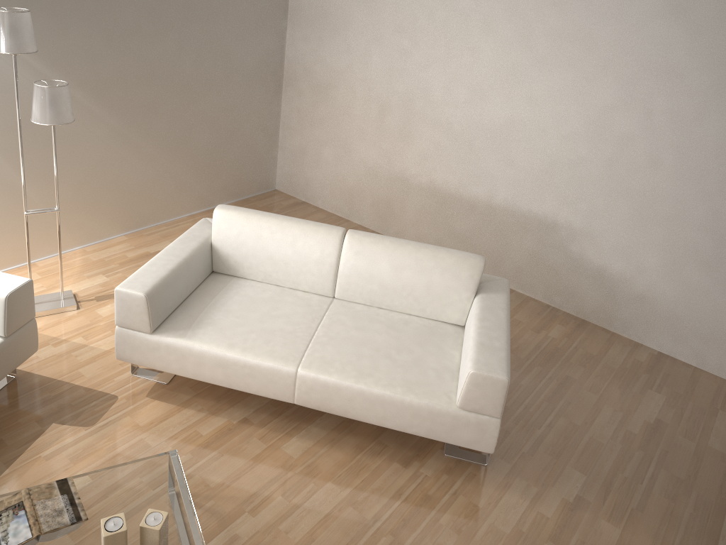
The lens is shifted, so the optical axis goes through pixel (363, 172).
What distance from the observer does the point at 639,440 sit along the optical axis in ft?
10.1

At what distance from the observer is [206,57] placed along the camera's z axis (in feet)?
15.2

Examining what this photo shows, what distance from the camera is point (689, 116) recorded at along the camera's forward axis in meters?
3.50

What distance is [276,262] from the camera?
3.27m

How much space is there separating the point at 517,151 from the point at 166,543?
3055 mm

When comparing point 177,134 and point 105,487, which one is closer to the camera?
point 105,487

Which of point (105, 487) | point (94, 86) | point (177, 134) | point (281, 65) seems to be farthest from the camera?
point (281, 65)

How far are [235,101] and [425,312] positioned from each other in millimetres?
2617

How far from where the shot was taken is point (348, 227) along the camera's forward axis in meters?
5.08

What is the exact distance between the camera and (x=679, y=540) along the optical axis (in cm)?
254

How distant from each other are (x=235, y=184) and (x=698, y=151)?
346 cm

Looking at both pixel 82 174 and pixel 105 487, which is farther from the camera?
pixel 82 174

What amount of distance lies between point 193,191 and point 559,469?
3288 millimetres

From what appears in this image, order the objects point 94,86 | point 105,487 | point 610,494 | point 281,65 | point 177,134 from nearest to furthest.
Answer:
point 105,487 → point 610,494 → point 94,86 → point 177,134 → point 281,65

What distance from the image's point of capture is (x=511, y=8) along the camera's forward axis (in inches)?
158

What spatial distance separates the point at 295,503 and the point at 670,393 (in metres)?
2.21

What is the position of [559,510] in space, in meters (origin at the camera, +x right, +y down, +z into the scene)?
(0.83, 1.42, 2.61)

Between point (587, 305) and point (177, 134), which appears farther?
point (177, 134)

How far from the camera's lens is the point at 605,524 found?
2575 mm

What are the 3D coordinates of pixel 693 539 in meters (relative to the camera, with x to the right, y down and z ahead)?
(1.36, 1.51, 2.55)

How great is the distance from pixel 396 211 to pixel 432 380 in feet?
7.44

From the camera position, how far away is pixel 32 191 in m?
3.87

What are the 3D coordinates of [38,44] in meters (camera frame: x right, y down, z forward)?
(-1.90, -0.75, 3.64)
